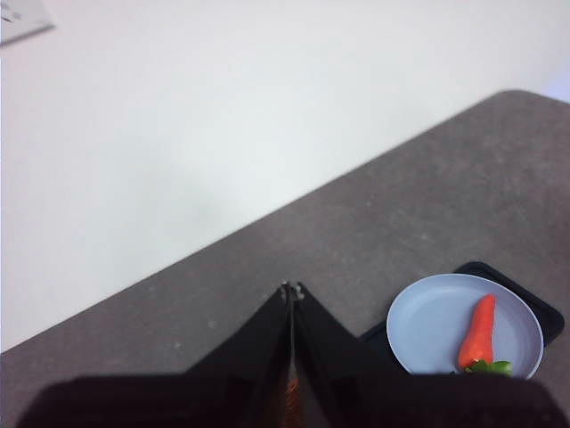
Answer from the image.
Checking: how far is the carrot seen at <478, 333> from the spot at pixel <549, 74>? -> 94.1 cm
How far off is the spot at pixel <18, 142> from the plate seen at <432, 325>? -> 66.9 cm
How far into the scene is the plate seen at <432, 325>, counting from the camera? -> 60.4 cm
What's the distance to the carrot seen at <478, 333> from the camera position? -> 54.8 cm
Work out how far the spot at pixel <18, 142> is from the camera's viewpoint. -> 59.7 cm
